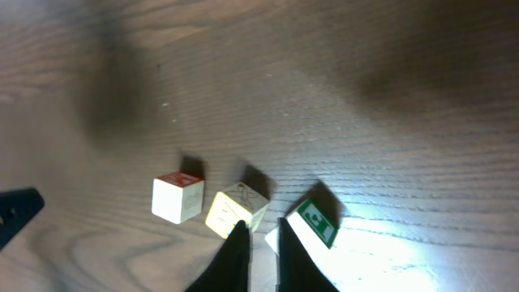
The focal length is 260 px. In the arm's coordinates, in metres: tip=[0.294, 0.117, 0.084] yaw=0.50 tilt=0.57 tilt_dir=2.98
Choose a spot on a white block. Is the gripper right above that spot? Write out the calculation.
White block: pixel (177, 186)
Going straight down, the gripper lands at: (320, 184)
Offset right in the image ≈ -0.105 m
Offset up in the image ≈ -0.008 m
Image right, in the arm's axes = (cos(yaw), sin(yaw)) = (cos(0.50), sin(0.50)) = (0.878, 0.479)
Image up, in the arm's axes = (-sin(yaw), cos(yaw)) = (-0.479, 0.878)
Move = offset right * image right + offset up * image up = -0.105 * (0.878, 0.479) + (-0.008) * (-0.479, 0.878) = (-0.088, -0.057) m
Target = tip + move = (0.294, 0.117) + (-0.088, -0.057) = (0.206, 0.060) m
Distance to move = sqrt((-0.088)^2 + (-0.057)^2) = 0.105 m
Lined up (within 0.02 m)? 0.105 >= 0.02, so no
